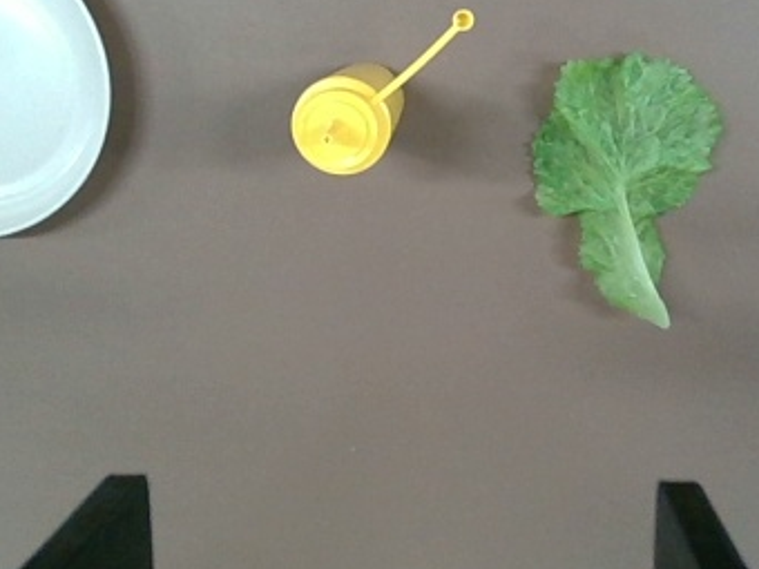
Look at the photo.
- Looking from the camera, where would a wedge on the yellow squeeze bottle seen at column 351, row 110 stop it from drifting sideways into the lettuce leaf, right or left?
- right
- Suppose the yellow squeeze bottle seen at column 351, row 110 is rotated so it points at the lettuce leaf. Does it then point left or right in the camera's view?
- right
